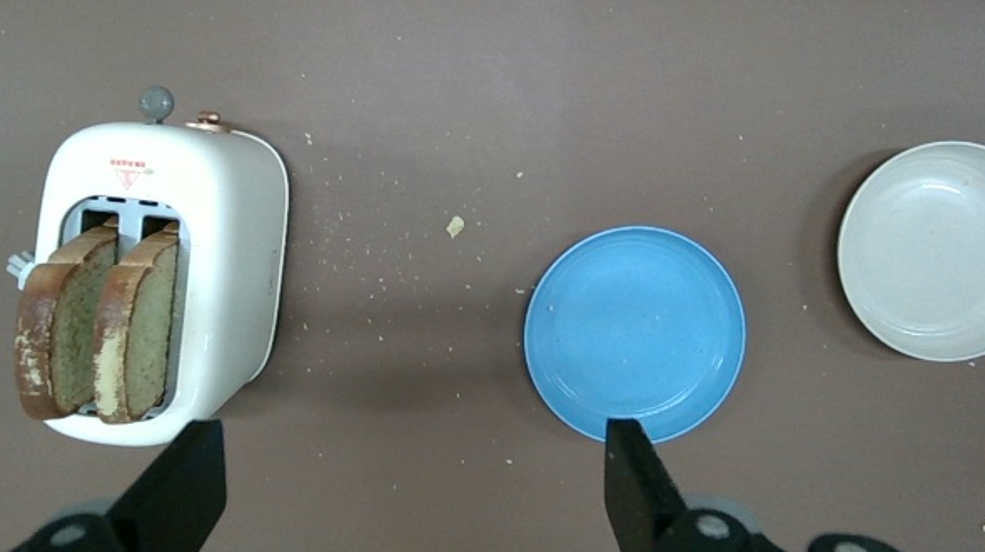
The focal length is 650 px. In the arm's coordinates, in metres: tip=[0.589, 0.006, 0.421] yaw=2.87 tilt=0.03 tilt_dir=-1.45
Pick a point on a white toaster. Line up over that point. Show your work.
White toaster: pixel (229, 265)
Going straight down, the gripper lands at: (453, 228)
Error right in the picture ≈ -0.152 m
Error up in the picture ≈ -0.005 m
Picture right, in the arm's axes = (cos(yaw), sin(yaw)) = (cos(2.87), sin(2.87)) = (-0.963, 0.268)
Picture up, in the arm's axes = (-sin(yaw), cos(yaw)) = (-0.268, -0.963)
Move = error right × picture right + error up × picture up = -0.152 × (-0.963, 0.268) + (-0.005) × (-0.268, -0.963) = (0.148, -0.036) m
Goal = tip + move = (0.589, 0.006) + (0.148, -0.036) = (0.737, -0.030) m
Length of the move = √(0.148² + (-0.036)²) = 0.152 m
Lined up already (within 0.02 m)? 0.152 ≥ 0.02, so no
